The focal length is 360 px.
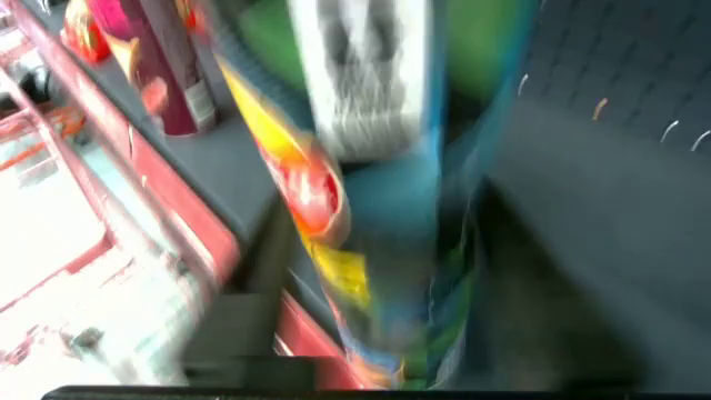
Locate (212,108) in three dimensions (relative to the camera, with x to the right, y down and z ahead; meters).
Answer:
(-0.142, -0.091, 0.365)

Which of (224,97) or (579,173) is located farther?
(224,97)

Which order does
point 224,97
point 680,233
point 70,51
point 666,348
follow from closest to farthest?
point 666,348
point 680,233
point 224,97
point 70,51

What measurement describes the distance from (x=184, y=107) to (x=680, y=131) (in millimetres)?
426

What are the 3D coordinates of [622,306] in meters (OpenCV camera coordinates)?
(0.152, 0.061, 0.205)

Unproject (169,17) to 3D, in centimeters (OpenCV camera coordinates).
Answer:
(-15.1, -14.8, 29.5)

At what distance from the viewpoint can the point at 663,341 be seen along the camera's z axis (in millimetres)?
190

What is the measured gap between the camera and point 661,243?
23.1cm

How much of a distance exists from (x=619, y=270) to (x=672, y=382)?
63 millimetres

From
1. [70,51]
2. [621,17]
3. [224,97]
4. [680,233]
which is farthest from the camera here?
[70,51]

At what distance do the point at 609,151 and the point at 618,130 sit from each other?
1.38 inches

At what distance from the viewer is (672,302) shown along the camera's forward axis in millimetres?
204

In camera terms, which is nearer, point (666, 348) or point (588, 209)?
point (666, 348)

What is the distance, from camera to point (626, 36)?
0.296 meters

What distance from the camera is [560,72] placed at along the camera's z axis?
0.342 metres

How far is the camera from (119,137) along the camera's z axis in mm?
421

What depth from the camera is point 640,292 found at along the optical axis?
210mm

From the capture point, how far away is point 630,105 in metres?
0.311

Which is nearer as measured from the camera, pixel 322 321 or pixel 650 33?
pixel 322 321

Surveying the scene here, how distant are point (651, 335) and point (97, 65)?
66.7 cm

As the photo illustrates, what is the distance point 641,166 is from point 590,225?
0.081m

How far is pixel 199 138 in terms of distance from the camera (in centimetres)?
35.6
